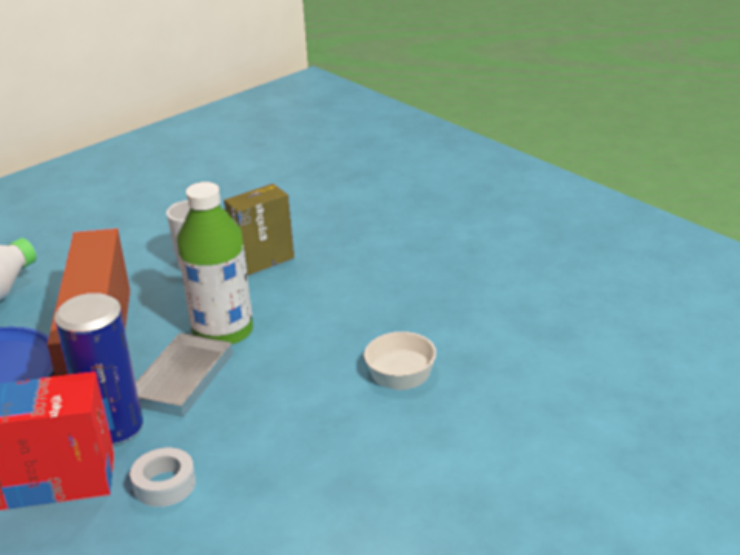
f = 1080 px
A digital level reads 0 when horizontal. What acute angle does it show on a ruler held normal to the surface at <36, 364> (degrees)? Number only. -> 90
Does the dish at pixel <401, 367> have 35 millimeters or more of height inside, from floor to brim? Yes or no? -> No
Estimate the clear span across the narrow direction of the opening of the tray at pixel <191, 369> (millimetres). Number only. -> 53
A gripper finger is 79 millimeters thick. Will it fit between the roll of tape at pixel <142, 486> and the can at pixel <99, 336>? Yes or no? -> No
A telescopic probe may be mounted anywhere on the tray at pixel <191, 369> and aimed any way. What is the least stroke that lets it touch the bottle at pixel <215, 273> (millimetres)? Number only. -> 5
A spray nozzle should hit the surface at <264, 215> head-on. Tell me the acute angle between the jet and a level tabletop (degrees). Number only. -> 0
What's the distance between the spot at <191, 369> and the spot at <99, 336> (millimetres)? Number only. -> 165
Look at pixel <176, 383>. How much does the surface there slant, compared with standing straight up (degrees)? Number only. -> 90
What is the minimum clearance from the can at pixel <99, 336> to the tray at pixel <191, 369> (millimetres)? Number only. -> 6
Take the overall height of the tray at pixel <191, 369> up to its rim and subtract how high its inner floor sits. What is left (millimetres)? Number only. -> 12
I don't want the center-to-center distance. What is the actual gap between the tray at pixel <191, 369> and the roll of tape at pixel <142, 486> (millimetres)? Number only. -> 62
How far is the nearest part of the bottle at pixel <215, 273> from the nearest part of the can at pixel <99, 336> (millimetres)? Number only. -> 112
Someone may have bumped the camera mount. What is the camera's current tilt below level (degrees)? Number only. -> 33
